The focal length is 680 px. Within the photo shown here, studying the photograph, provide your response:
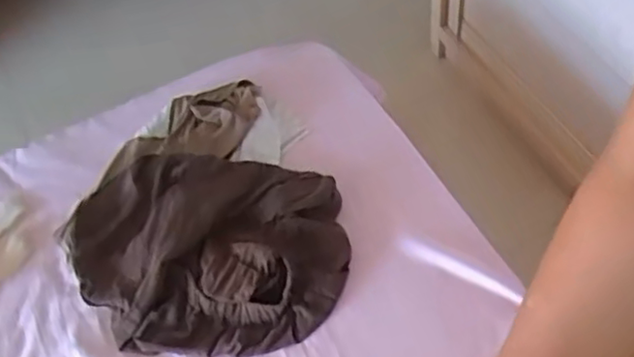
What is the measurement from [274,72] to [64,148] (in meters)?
0.342

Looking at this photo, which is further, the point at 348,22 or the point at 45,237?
the point at 348,22

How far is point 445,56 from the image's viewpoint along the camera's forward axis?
1.655 meters

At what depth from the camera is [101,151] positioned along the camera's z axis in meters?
1.065

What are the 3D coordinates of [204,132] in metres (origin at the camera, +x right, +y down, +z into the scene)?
(-0.168, -0.070, 1.022)

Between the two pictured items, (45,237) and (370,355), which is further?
(45,237)

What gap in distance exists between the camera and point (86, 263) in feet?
2.885

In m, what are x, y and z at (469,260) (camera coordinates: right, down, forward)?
(0.202, 0.109, 0.889)

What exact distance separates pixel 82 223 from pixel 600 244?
2.457 feet

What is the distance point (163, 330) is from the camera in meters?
0.859

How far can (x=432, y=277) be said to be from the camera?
0.869 meters

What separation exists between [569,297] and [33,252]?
81.8 cm

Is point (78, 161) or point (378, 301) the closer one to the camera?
point (378, 301)

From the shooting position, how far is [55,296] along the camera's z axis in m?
0.918

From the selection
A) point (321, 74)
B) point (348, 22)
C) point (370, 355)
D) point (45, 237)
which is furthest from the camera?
point (348, 22)

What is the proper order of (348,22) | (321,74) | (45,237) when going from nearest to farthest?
1. (45,237)
2. (321,74)
3. (348,22)

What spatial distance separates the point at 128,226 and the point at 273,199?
0.193 m

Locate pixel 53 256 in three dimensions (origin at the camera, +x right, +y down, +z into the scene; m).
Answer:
(-0.372, 0.111, 0.980)

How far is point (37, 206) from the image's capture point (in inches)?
38.78

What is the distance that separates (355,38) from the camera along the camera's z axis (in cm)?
168.5

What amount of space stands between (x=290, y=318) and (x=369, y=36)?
101.2 centimetres

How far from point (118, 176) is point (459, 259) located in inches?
18.78

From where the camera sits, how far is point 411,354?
2.776ft
